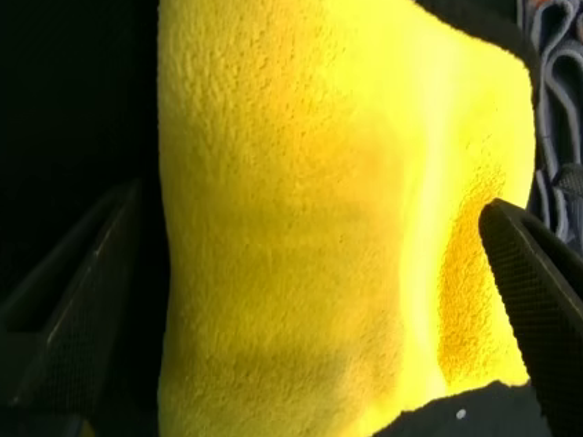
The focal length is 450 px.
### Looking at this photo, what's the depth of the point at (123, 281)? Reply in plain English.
It's 10.2cm away.

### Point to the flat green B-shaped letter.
This photo doesn't show any flat green B-shaped letter.

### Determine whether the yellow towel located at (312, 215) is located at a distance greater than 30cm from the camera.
No.

